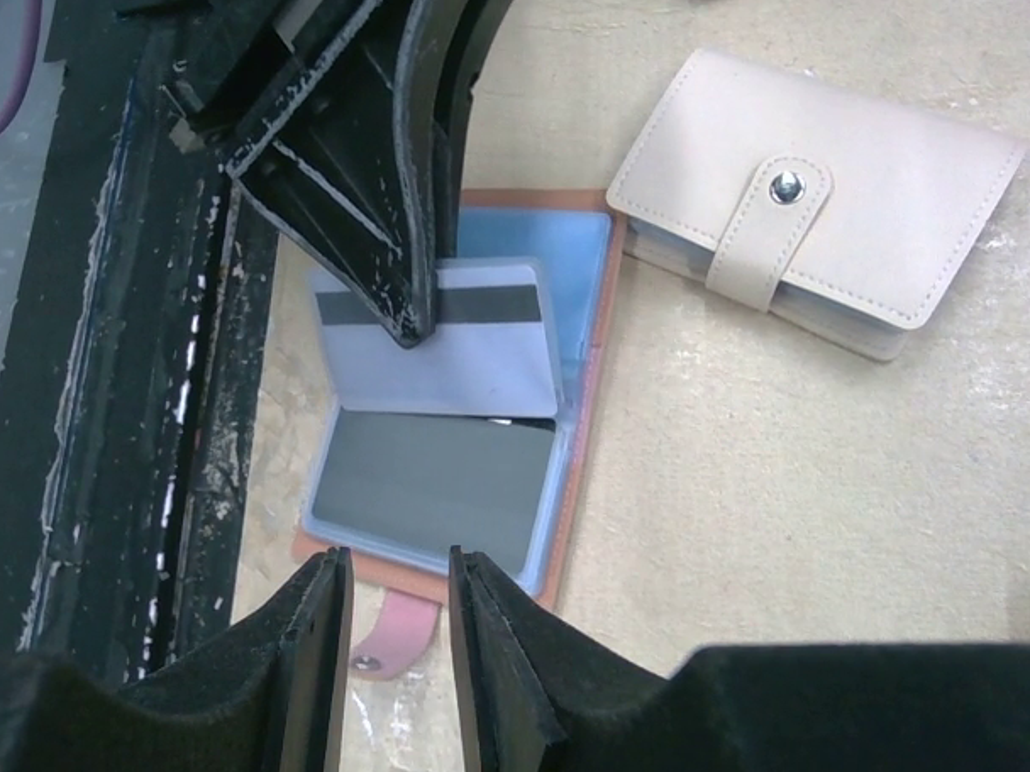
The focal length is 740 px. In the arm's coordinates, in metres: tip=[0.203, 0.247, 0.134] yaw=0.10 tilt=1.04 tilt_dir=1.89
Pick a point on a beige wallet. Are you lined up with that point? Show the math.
Beige wallet: at (807, 193)
Going straight down, the gripper lands at: (519, 594)
Error right in the picture ~ 0.102 m
Error up in the picture ~ 0.117 m
Picture right, in the arm's axes = (cos(yaw), sin(yaw)) = (cos(0.10), sin(0.10)) = (0.995, 0.100)
Picture up, in the arm's axes = (-sin(yaw), cos(yaw)) = (-0.100, 0.995)
Move = error right * picture right + error up * picture up = 0.102 * (0.995, 0.100) + 0.117 * (-0.100, 0.995) = (0.090, 0.127) m
Goal = tip + move = (0.203, 0.247) + (0.090, 0.127) = (0.293, 0.374) m
Distance to move = sqrt(0.090**2 + 0.127**2) = 0.156 m
Lined up (within 0.02 m)? 0.156 >= 0.02, so no
